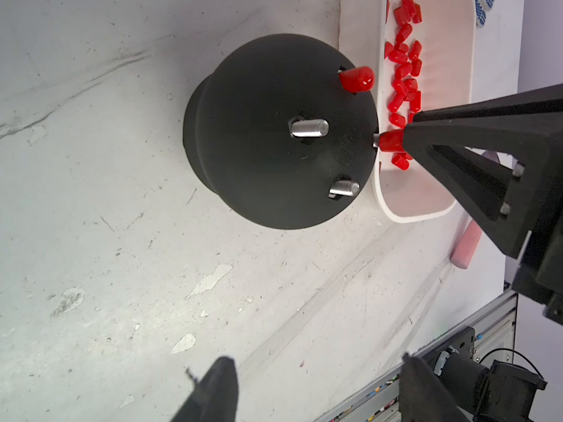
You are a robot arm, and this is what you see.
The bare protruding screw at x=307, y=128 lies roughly 108 millimetres from the fingertips.
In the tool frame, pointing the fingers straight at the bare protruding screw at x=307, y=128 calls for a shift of 9 millimetres to the left and 32 millimetres up.
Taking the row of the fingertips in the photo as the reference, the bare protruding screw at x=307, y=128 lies above it.
